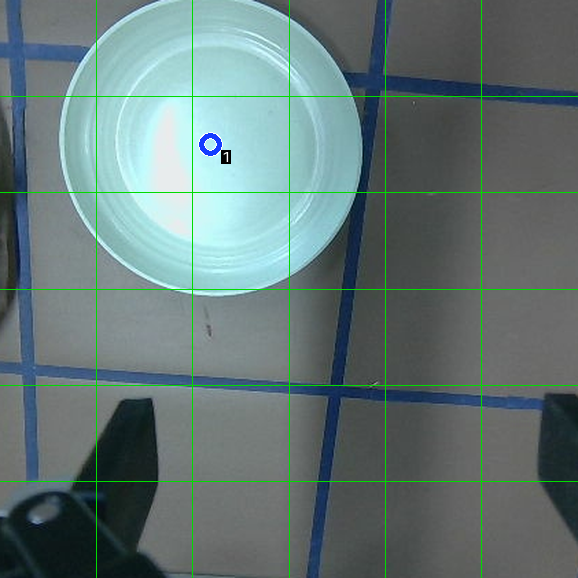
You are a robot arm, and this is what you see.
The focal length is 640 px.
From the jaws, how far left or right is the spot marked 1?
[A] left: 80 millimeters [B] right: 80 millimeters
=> [A] left: 80 millimeters
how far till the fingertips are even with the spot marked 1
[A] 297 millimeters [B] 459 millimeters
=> [A] 297 millimeters
